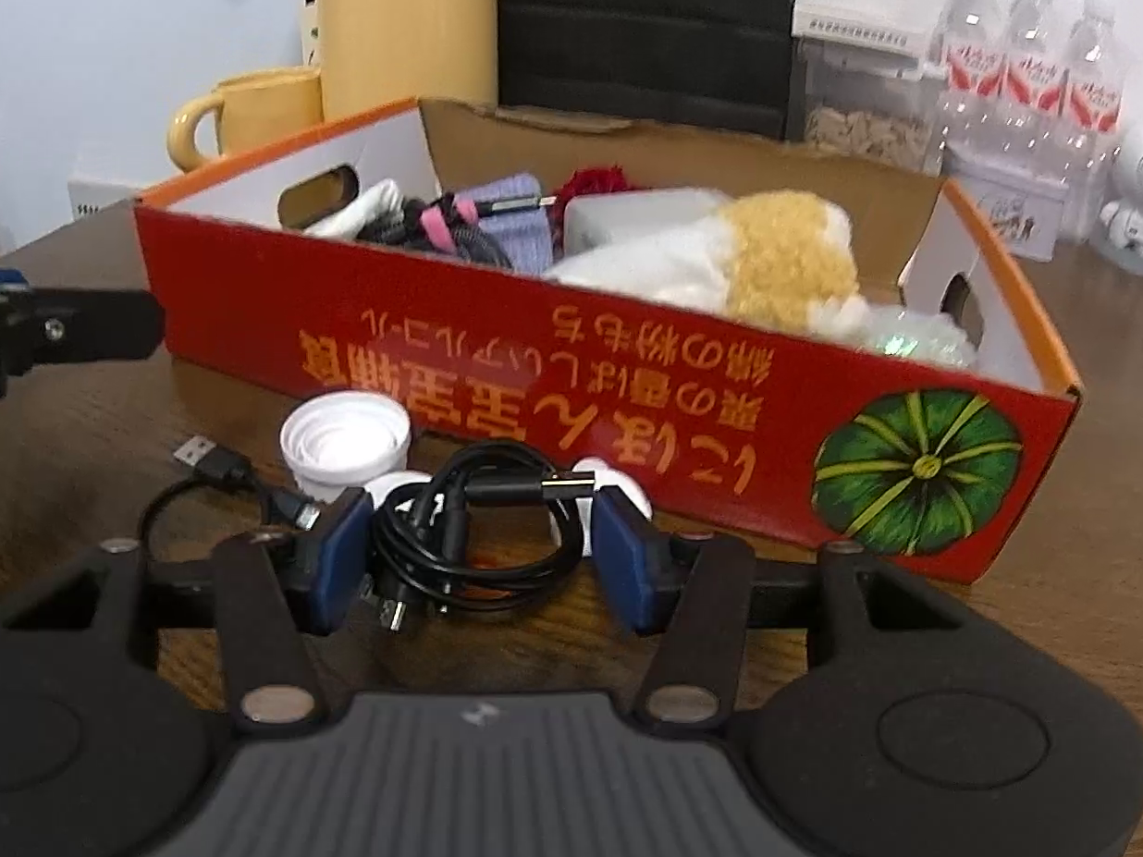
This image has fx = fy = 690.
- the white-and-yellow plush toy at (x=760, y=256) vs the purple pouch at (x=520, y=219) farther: The purple pouch.
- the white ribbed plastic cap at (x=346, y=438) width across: 4.2 cm.
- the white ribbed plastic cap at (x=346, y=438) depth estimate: 21.2 cm.
